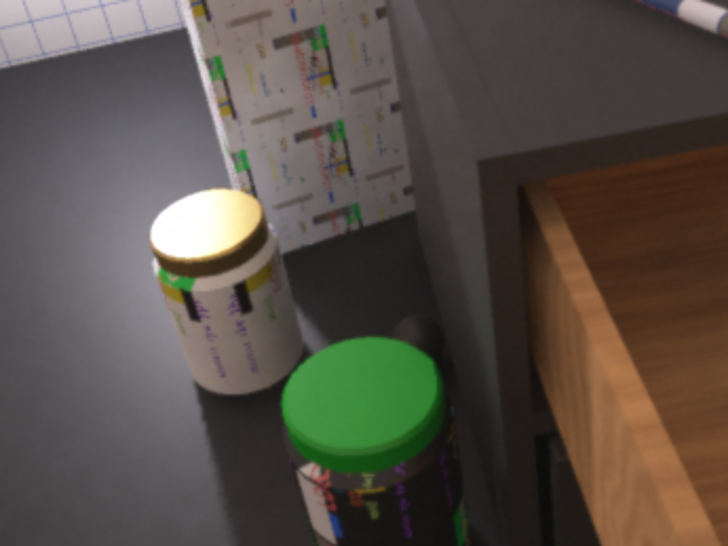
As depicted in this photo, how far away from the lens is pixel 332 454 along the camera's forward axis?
0.399m

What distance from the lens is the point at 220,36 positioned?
58.6cm

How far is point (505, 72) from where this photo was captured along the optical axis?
1.120 ft

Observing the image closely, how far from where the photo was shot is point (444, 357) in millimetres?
586

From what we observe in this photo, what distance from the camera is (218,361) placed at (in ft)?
1.847

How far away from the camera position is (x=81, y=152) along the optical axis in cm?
85.0

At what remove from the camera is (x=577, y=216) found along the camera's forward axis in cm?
45.8
